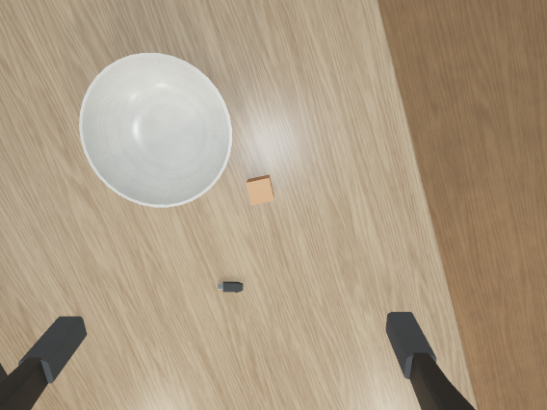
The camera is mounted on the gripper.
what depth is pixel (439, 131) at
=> ~120 centimetres
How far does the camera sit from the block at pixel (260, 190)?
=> ~42 centimetres
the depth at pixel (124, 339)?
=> ~50 centimetres
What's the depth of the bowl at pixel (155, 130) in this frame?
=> ~43 centimetres
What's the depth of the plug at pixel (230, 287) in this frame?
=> ~47 centimetres
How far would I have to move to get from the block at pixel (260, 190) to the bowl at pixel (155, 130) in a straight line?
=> ~14 centimetres
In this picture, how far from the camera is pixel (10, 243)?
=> ~47 centimetres
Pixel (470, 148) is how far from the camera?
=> ~121 centimetres
